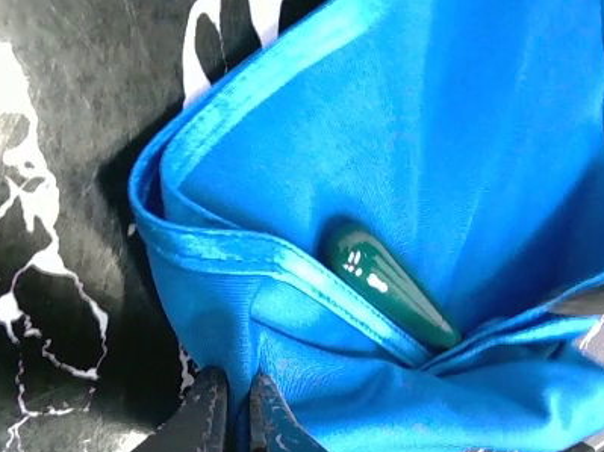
Tell me how wide the glossy dark green handle is.
a. 14.2 cm
b. 3.0 cm
c. 6.6 cm
d. 1.4 cm
Answer: d
